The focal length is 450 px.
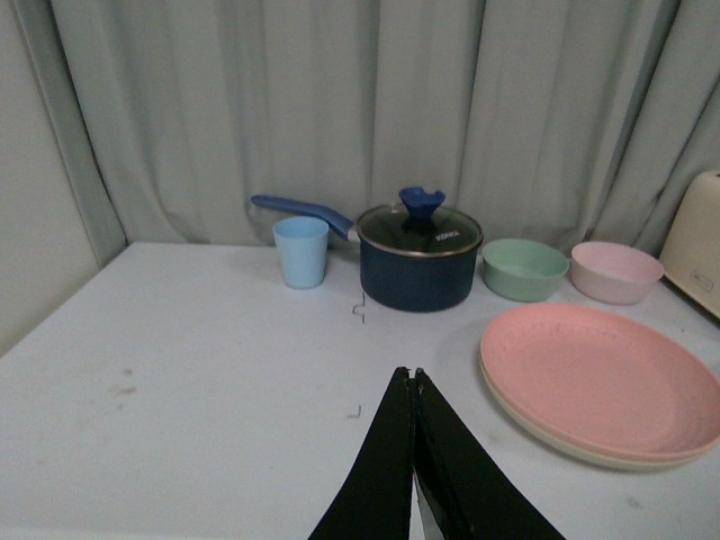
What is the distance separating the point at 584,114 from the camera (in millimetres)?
597

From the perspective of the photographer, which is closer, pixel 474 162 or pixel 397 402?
pixel 397 402

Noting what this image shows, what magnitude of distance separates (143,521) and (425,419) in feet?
1.178

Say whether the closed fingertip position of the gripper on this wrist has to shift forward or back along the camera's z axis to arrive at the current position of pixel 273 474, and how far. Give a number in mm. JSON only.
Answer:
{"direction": "forward", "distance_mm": 278}

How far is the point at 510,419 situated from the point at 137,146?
60.2 cm

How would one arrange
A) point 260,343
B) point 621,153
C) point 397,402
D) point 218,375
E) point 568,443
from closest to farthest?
1. point 397,402
2. point 568,443
3. point 218,375
4. point 260,343
5. point 621,153

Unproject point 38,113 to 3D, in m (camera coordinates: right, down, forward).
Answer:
(-0.398, -0.202, 0.550)

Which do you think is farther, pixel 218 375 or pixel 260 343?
pixel 260 343

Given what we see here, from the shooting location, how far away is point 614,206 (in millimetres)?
668

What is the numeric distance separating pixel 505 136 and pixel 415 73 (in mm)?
149

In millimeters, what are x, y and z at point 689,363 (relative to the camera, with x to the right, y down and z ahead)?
(338, 90, 457)

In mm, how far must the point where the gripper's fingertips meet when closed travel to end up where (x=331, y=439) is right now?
338

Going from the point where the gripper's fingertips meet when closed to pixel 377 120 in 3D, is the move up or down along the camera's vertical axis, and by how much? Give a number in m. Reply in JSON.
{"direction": "up", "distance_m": 0.230}

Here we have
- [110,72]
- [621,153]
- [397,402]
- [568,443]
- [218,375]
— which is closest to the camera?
[397,402]

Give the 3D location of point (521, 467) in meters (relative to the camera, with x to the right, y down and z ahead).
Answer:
(0.139, 0.165, 0.386)

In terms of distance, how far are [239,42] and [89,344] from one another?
0.416 m

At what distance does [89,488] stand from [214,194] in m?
0.433

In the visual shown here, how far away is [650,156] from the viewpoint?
0.615m

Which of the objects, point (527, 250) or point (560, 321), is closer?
point (560, 321)

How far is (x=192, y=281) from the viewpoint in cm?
65.2

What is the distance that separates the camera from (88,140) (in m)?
0.634

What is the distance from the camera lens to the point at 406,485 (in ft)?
0.218

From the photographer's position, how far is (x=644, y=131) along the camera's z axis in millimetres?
601

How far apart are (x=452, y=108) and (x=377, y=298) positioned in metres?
0.272

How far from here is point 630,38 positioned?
53.4 cm

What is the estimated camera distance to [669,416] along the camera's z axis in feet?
1.404

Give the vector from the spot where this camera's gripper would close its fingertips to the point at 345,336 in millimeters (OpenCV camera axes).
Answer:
(-26, 52, 446)
